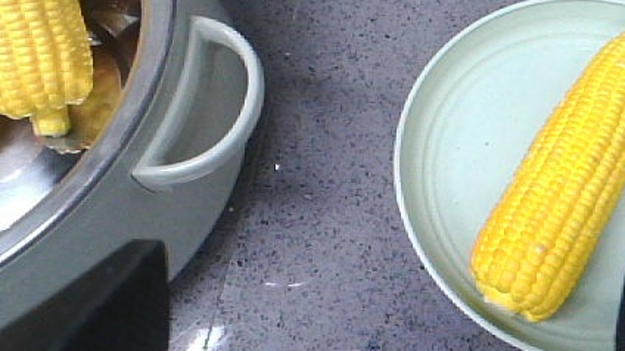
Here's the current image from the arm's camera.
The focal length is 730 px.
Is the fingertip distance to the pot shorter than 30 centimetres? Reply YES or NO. YES
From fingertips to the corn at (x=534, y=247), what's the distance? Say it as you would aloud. twenty-two centimetres
